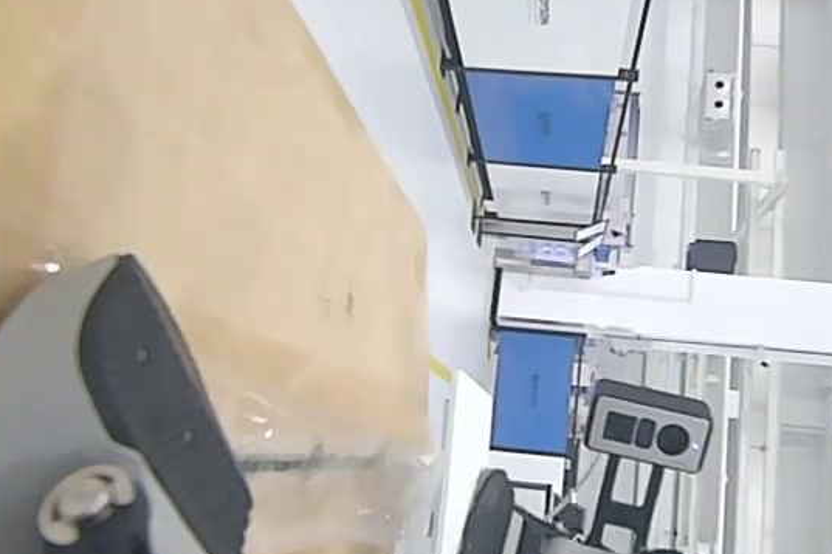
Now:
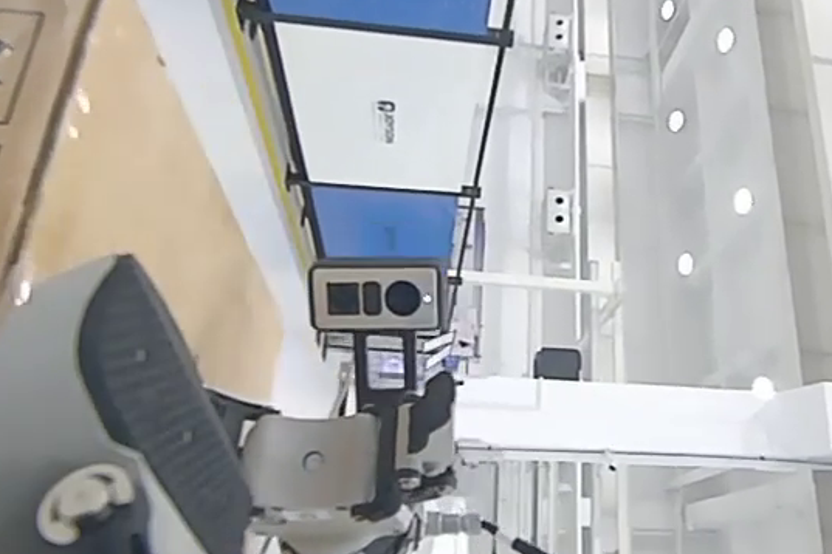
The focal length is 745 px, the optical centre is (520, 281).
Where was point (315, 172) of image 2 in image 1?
[469, 57]
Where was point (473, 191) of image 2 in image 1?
[630, 74]
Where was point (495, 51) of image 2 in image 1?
out of view
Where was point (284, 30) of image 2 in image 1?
out of view
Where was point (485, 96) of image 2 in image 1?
out of view
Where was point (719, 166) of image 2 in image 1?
out of view
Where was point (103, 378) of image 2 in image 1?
on the gripper
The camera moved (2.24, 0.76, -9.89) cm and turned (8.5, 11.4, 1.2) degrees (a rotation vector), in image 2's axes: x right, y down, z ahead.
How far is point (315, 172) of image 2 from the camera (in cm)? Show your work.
In image 1: (469, 57)
Lens distortion: small
With the camera's turn undone = (469, 57) rotated by (-8.5, -11.4, -1.2) degrees = (316, 171)
Parallax in x = 316 - 315 = 1 px, too small to triangulate
Depth ≈ 456.8 cm
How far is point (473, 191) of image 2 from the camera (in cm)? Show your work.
In image 1: (630, 74)
Lens distortion: small
With the camera's turn undone = (630, 74) rotated by (-8.5, -11.4, -1.2) degrees = (477, 190)
Parallax in x = 477 - 473 = 4 px, too small to triangulate
Depth ≈ 471.1 cm
